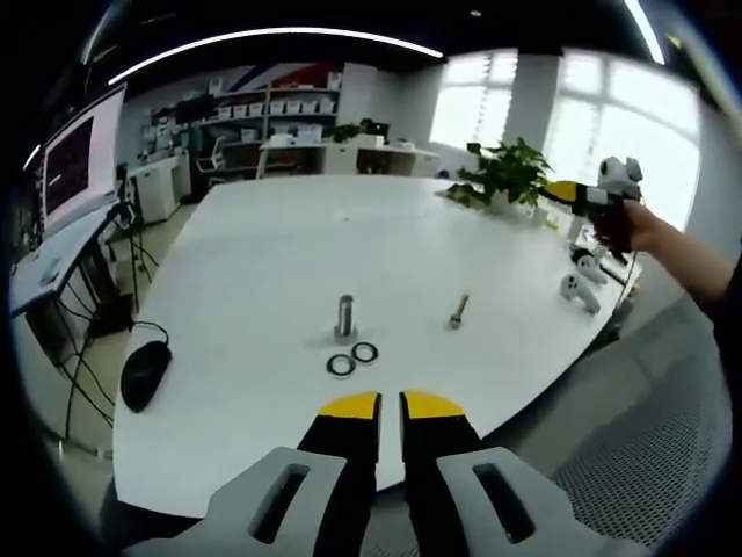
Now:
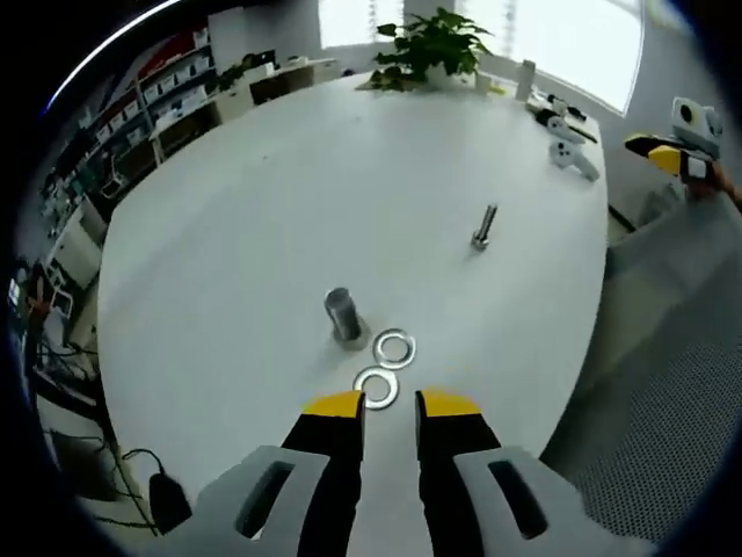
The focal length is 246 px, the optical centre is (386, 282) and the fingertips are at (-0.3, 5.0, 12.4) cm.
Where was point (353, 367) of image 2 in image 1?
[334, 351]
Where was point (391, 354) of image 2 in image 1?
[361, 355]
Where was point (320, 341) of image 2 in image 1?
[324, 331]
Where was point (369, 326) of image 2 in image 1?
[357, 333]
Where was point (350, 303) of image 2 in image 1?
[352, 304]
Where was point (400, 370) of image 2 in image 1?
[361, 365]
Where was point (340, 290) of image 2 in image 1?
[349, 296]
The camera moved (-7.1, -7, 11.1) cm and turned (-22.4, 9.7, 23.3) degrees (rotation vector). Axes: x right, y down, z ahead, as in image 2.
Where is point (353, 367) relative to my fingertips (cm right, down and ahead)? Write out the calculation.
In image 1: (334, 351)
Lens distortion: small
Corrected for the turn = (334, 351) rotated by (22.4, -9.7, -23.3) degrees = (305, 279)
Shift in y = 279 − 367 = -88 px
Pixels from centre = 279 − 282 = -3 px
Depth = (focal length × move down − pixels from centre × move ahead) ÷ shift = (246 × (-7) − (-3) × 11.1) ÷ (-88) = (-1722 − (-33.3)) ÷ (-88) = -1688.7 ÷ (-88) = 19.2 cm
Right of the camera ≈ -2.7 cm
Down from the camera ≈ 6.9 cm
Offset = (right, down, depth) − fingertips = (-2.7, 6.9, 19.2) − (-0.3, 5.0, 12.4) = (-2.4, 1.9, 6.8) cm
Is that point where the fingertips would close? no
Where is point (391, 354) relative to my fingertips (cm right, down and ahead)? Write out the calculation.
In image 1: (361, 355)
Lens distortion: small
Corrected for the turn = (361, 355) rotated by (22.4, -9.7, -23.3) degrees = (332, 272)
Shift in y = 272 − 354 = -82 px
Pixels from centre = 272 − 282 = -10 px
Depth = (focal length × move down − pixels from centre × move ahead) ÷ shift = (246 × (-7) − (-10) × 11.1) ÷ (-82) = (-1722 − (-111)) ÷ (-82) = -1611 ÷ (-82) = 19.6 cm
Right of the camera ≈ 0.4 cm
Down from the camera ≈ 5.9 cm
Offset = (right, down, depth) − fingertips = (0.4, 5.9, 19.6) − (-0.3, 5.0, 12.4) = (0.7, 0.9, 7.2) cm
Is that point where the fingertips would close? no
